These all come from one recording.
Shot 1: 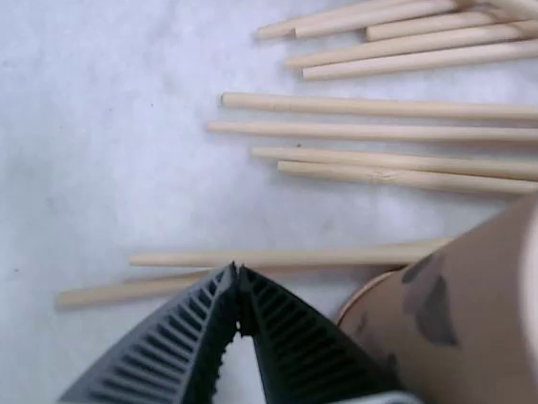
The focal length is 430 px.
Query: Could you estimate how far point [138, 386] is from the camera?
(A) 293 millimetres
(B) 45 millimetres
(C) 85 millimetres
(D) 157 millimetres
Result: (C) 85 millimetres
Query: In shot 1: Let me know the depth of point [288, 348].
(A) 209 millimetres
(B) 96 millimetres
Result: (B) 96 millimetres
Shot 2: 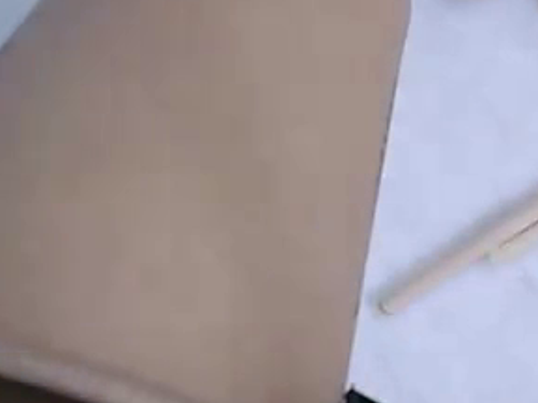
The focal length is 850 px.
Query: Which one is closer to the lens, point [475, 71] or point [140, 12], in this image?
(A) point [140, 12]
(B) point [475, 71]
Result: (A) point [140, 12]
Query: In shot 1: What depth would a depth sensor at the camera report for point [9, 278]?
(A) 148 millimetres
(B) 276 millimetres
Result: (A) 148 millimetres
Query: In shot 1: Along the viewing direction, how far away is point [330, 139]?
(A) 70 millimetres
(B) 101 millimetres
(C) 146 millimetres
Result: (C) 146 millimetres
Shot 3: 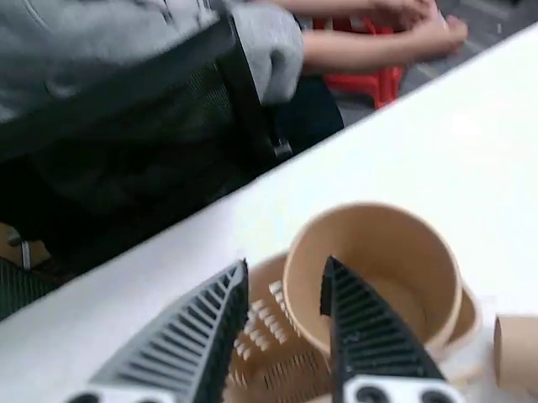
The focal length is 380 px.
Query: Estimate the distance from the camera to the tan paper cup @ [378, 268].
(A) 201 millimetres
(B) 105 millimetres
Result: (A) 201 millimetres
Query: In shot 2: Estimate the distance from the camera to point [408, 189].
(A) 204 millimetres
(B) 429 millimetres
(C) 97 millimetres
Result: (A) 204 millimetres
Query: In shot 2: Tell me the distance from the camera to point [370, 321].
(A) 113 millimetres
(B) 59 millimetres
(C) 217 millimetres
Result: (C) 217 millimetres
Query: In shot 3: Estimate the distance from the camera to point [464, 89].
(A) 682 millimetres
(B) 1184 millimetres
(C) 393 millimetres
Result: (C) 393 millimetres
